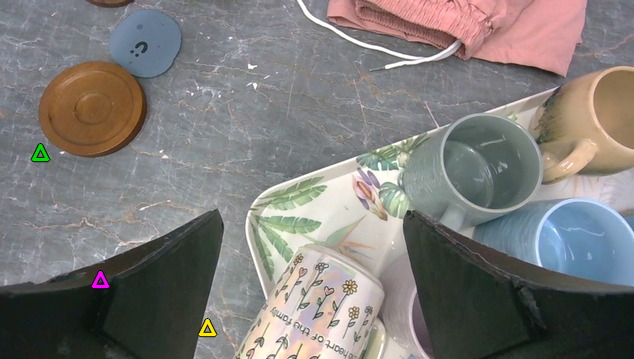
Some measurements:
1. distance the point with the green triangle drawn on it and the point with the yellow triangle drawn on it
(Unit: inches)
10.3
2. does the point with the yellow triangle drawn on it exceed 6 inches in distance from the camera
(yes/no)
Yes.
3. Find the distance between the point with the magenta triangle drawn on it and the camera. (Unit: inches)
2.8
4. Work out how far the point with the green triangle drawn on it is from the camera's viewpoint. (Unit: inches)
13.7
